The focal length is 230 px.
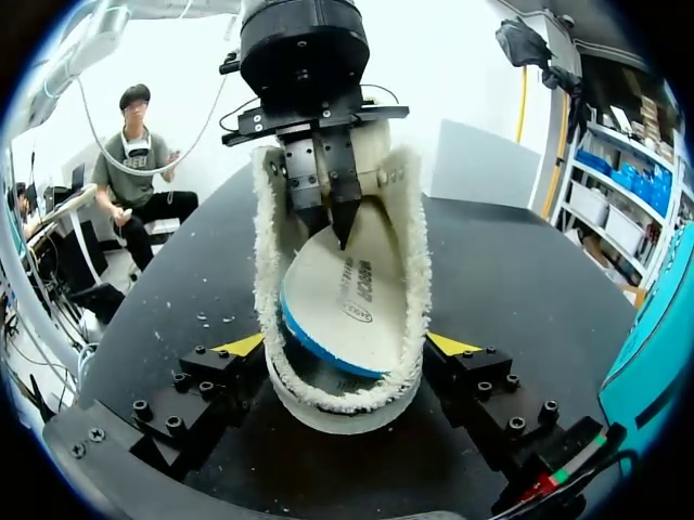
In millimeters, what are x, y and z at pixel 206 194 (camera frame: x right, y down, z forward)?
(-1026, -451, 1384)

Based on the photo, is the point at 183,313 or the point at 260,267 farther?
the point at 183,313

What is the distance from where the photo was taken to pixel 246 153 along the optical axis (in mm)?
1278

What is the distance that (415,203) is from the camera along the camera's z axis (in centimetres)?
10.7

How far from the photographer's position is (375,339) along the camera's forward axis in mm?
87

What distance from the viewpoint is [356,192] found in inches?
5.67

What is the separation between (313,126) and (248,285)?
0.12 metres

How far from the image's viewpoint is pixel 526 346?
4.78 inches

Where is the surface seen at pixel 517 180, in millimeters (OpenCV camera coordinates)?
(357, -162, 369)

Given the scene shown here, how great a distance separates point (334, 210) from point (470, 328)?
124mm

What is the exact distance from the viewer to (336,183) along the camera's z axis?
143 mm

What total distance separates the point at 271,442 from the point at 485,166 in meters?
0.47

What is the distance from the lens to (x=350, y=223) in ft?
0.49

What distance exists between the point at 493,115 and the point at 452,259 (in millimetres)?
1771

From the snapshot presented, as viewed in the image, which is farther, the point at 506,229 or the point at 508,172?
the point at 508,172

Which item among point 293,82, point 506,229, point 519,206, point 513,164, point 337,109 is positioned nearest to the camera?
point 293,82

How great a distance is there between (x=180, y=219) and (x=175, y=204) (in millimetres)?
124

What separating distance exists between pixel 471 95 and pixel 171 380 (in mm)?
1890

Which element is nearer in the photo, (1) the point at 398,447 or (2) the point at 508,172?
(1) the point at 398,447

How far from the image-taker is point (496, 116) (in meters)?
1.23

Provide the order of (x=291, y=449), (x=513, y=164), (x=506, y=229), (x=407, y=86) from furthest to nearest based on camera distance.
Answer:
(x=407, y=86) > (x=513, y=164) > (x=506, y=229) > (x=291, y=449)

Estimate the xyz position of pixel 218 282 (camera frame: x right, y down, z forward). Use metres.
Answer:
(-0.104, 0.020, 0.162)

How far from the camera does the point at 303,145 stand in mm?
137
